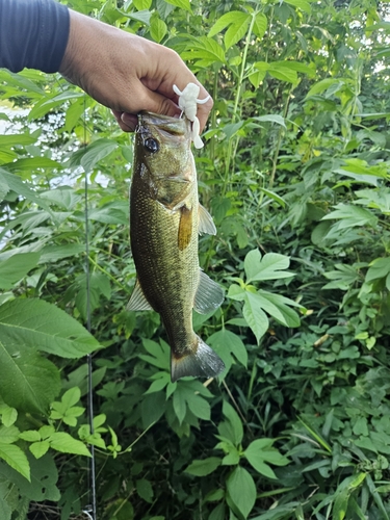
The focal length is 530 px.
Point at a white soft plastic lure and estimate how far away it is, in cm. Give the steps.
Location: (191, 108)
Edges: (187, 84), (199, 147)
Span in pixels = sqrt((199 - 187)^2 + (147 - 84)^2) = 64 px
Physical span ≈ 6.3 cm
Distance from the camera = focal length * physical span / span in pixels = 530 * 6.3 / 64 = 52.2 cm
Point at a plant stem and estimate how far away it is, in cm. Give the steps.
Location: (237, 102)
Edges: (223, 193), (256, 10)
Span in pixels = sqrt((256 - 223)^2 + (193 - 10)^2) = 186 px
Physical span ≈ 28.5 cm
Distance from the camera = focal length * physical span / span in pixels = 530 * 28.5 / 186 = 81.2 cm
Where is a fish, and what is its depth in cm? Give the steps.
Location: (171, 242)
Edges: (154, 113), (187, 373)
Span in pixels = sqrt((187 - 154)^2 + (373 - 113)^2) = 262 px
Physical span ≈ 28.5 cm
Distance from the camera = focal length * physical span / span in pixels = 530 * 28.5 / 262 = 57.7 cm
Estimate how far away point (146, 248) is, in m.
0.577
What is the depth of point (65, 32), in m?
0.523
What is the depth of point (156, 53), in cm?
53.8
